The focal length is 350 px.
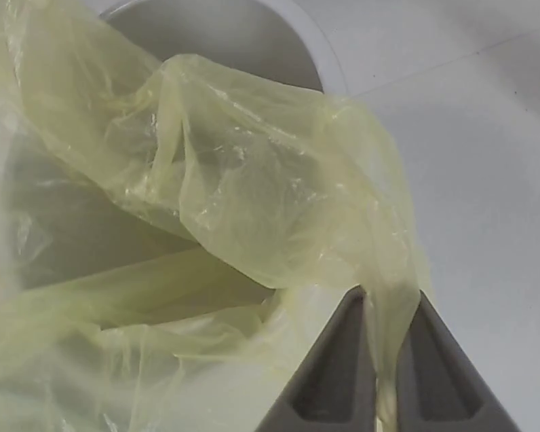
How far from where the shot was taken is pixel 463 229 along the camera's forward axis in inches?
12.79

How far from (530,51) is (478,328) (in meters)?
0.324

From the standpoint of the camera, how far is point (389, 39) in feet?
1.235

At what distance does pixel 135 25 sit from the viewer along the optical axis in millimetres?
214

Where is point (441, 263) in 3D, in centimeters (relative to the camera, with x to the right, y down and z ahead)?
(16.7, 5.5, 33.1)

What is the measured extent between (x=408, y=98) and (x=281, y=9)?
25.5 centimetres

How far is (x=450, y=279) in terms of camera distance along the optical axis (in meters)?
0.326

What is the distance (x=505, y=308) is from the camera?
301 mm

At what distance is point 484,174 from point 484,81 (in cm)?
11.3

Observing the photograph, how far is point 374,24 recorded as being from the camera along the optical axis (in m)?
0.387

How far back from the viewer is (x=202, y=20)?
0.673ft

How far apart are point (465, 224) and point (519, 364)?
154mm

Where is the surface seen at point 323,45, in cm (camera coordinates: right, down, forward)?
(2.2, -7.6, 14.5)

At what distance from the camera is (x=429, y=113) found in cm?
34.8

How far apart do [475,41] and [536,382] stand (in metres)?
0.391

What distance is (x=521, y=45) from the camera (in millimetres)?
308

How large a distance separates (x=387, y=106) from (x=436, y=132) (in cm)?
6.6

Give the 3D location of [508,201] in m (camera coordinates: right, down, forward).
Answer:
(0.239, -0.002, 0.307)
